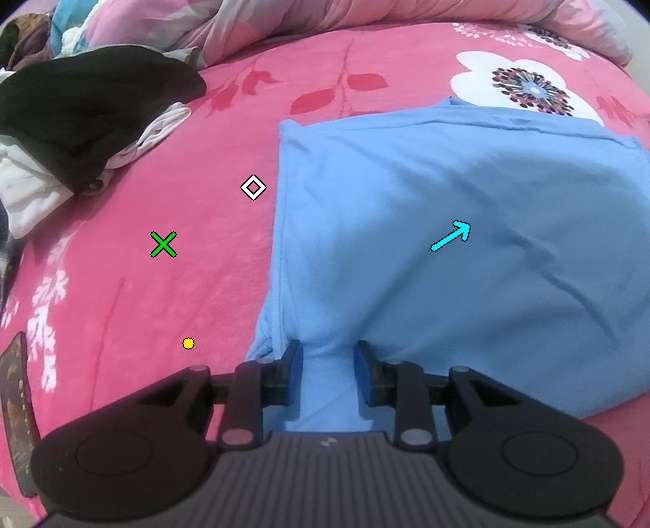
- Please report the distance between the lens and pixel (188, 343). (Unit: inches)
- Approximately 7.0 inches.
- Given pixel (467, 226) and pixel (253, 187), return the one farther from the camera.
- Pixel (253, 187).
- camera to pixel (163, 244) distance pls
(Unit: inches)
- Approximately 8.7 inches.
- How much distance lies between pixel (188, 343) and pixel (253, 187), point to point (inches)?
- Approximately 5.2 inches.
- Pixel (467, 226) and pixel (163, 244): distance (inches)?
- Approximately 9.0 inches.
